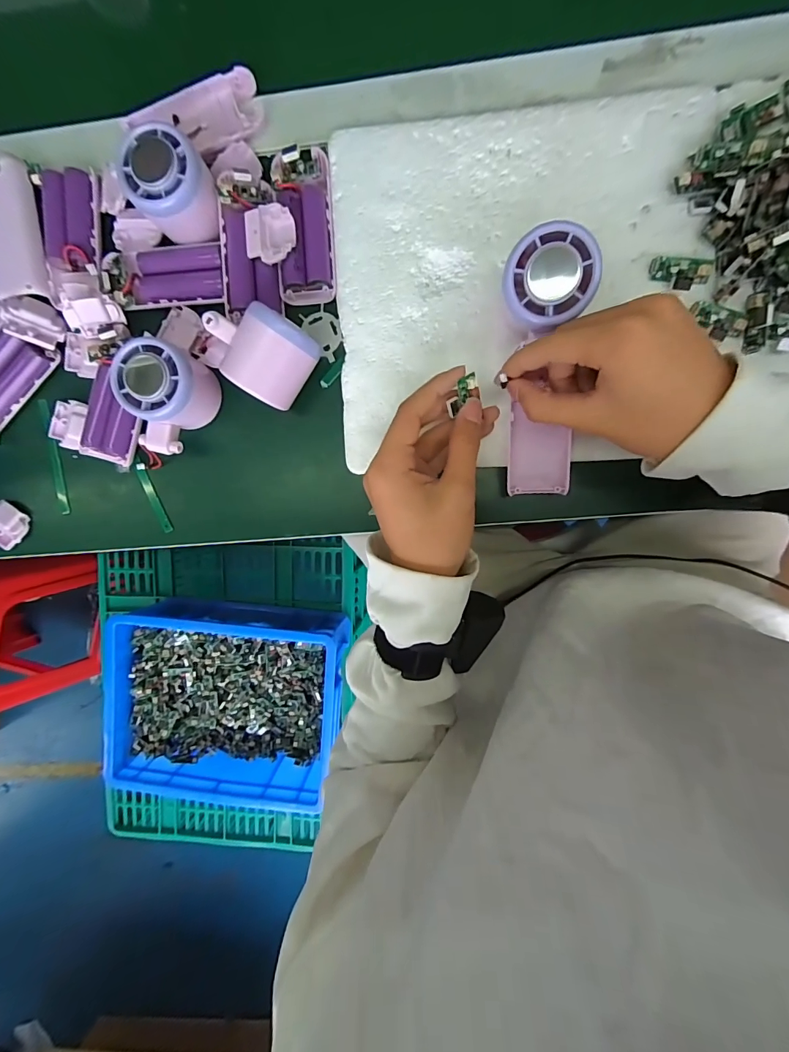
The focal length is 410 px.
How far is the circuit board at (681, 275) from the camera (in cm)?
28.6
